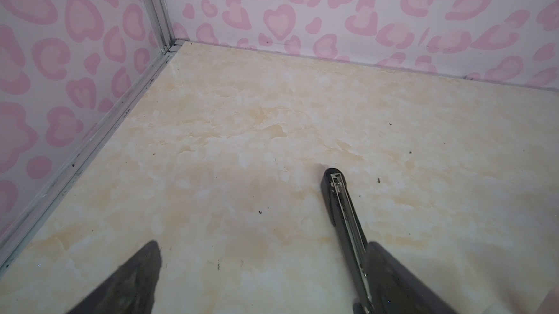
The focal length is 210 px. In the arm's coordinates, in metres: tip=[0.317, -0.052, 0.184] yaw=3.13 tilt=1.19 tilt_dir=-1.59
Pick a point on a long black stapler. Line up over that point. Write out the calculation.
Long black stapler: at (343, 208)
Going straight down, the gripper lands at: (252, 300)
Offset right in the picture ≈ 0.108 m
Offset up in the picture ≈ 0.080 m
Picture right, in the arm's axes = (cos(yaw), sin(yaw)) = (cos(3.13), sin(3.13)) = (-1.000, 0.012)
Picture up, in the arm's axes = (-sin(yaw), cos(yaw)) = (-0.012, -1.000)
Move = offset right · picture right + offset up · picture up = 0.108 · (-1.000, 0.012) + 0.080 · (-0.012, -1.000) = (-0.109, -0.079) m
New position = tip + move = (0.317, -0.052) + (-0.109, -0.079) = (0.208, -0.131) m
Length of the move = √((-0.109)² + (-0.079)²) = 0.135 m
Lined up before moving (within 0.02 m)? 0.135 ≥ 0.02, so no
